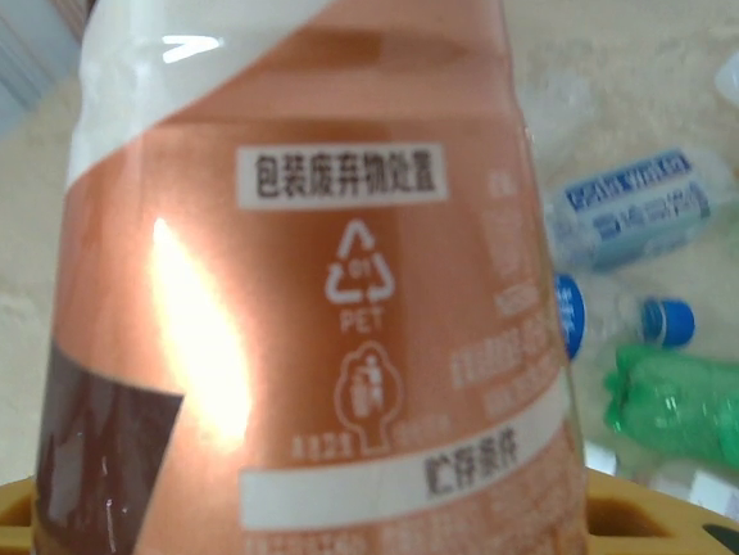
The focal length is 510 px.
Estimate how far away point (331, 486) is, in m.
0.05
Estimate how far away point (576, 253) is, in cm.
31.4
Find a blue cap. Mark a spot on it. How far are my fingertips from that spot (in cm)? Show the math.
Where the fingertips would meet: pixel (329, 463), depth ≈ 9.4 cm
Blue cap: pixel (669, 323), depth ≈ 29.6 cm
Ahead = object depth - fingertip depth = 29.6 - 9.4 = 20.2 cm
Right of the fingertips ≈ 20.2 cm
Down from the fingertips ≈ -0.9 cm
Straight-line distance = sqrt(ahead^2 + right^2 + down^2) = sqrt(20.2^2 + 20.2^2 + (-0.9)^2) = 28.6 cm
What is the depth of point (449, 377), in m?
0.05
